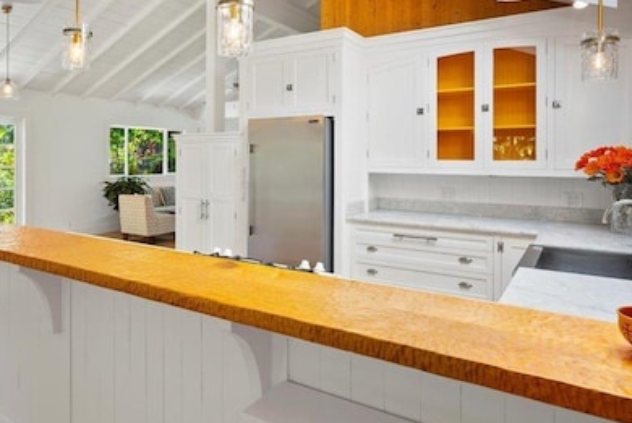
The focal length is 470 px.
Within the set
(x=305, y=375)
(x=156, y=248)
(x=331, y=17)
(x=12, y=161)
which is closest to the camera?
(x=305, y=375)

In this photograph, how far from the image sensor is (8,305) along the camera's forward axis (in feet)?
6.37

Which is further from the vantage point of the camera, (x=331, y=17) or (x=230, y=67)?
(x=230, y=67)

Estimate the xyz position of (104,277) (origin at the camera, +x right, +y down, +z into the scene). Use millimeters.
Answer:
(-573, 179, 1233)

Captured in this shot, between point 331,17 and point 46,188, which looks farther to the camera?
point 46,188

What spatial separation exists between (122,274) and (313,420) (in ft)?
1.96

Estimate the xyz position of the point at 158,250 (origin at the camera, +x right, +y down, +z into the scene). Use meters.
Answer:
(-0.55, 0.13, 1.60)

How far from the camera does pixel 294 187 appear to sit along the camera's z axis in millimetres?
3953

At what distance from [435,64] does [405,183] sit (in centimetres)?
107

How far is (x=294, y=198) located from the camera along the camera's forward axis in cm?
397

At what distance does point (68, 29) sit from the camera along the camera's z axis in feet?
6.16

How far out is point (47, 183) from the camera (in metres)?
6.89

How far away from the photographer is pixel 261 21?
619 cm

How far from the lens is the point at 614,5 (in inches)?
121

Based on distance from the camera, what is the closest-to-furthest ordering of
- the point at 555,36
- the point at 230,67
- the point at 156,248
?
the point at 156,248
the point at 555,36
the point at 230,67

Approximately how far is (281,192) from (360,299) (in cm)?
292

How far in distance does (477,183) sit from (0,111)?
6261 mm

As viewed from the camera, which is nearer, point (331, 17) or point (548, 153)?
point (548, 153)

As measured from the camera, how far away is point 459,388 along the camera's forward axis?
1.09 metres

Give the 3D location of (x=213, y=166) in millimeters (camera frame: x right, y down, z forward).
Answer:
(-1008, -443, 4473)

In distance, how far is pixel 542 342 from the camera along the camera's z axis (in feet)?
3.09

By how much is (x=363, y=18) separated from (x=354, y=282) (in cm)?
353

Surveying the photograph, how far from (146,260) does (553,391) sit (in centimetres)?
109
